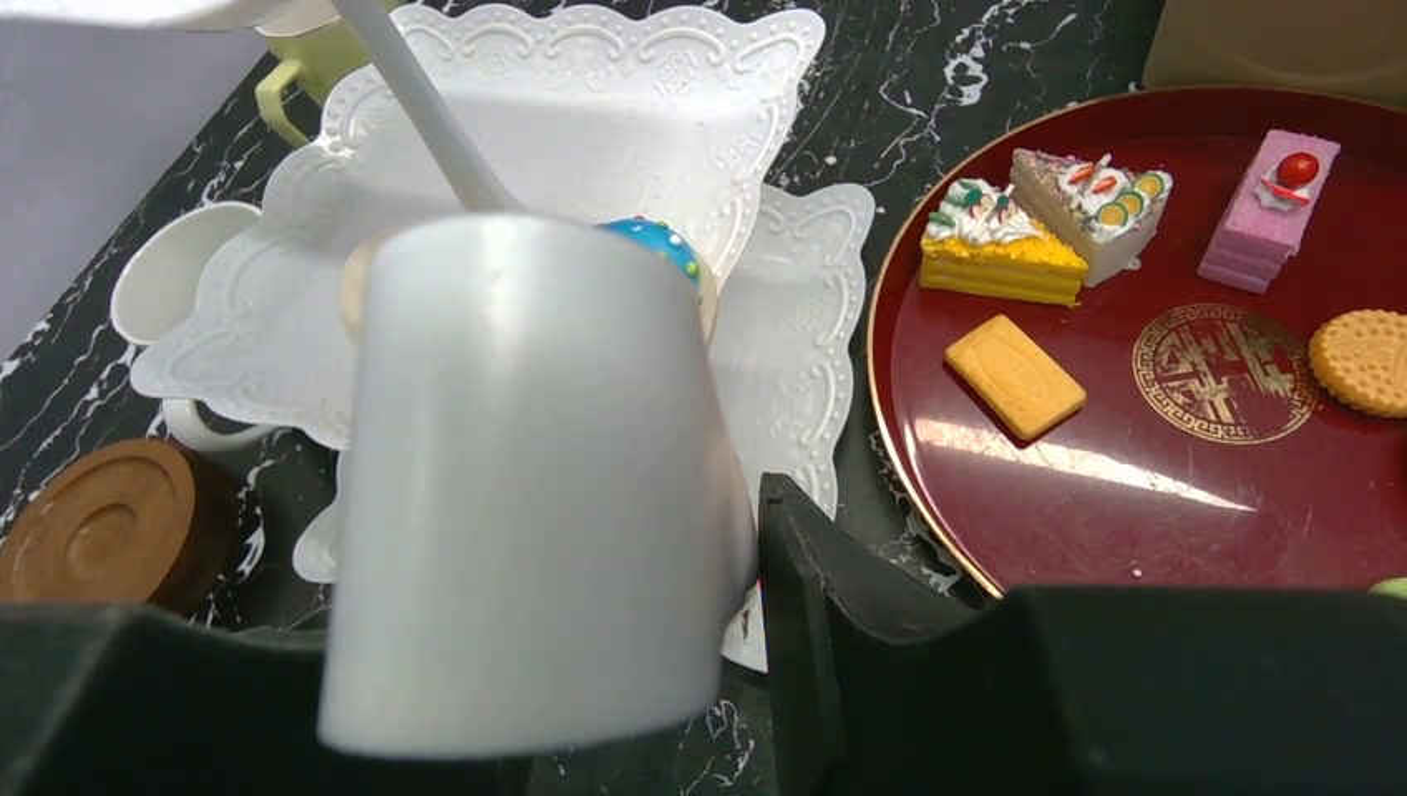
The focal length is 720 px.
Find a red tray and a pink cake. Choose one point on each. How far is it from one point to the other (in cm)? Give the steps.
Red tray: pixel (1213, 480), depth: about 28.9 cm
Pink cake: pixel (1268, 214), depth: about 30.2 cm
Gap across the image: about 11.6 cm
Depth gap = 30.2 - 28.9 = 1.3 cm
Distance = sqrt(gap across the image^2 + depth gap^2) = sqrt(11.6^2 + 1.3^2) = 11.7 cm
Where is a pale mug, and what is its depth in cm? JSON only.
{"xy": [158, 282], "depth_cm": 36.7}
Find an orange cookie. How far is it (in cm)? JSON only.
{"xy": [1361, 340], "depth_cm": 29.0}
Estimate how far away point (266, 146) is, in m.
0.54
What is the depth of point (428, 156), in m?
0.28
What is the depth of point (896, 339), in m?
0.35
